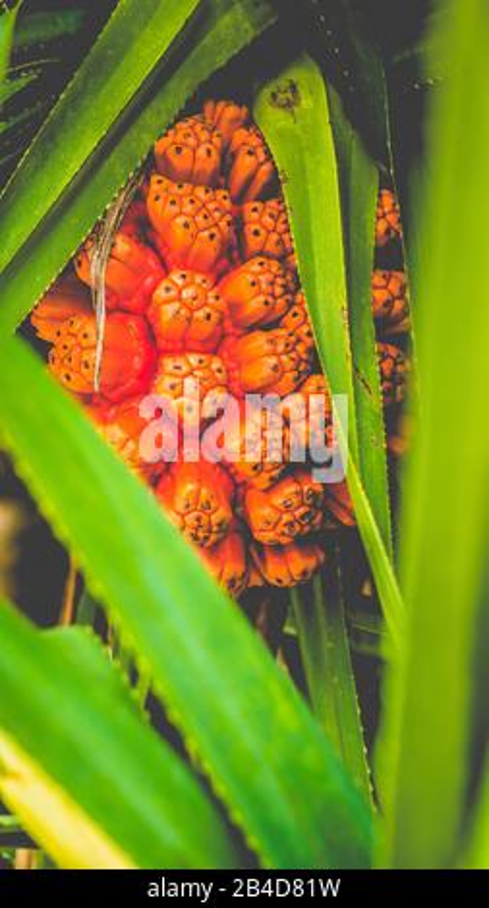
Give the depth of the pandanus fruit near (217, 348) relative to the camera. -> 72.4 centimetres
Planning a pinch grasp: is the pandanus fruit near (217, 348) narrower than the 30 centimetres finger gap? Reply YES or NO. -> YES
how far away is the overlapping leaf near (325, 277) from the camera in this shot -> 66.9 centimetres
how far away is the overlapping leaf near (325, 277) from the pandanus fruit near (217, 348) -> 7.3 centimetres
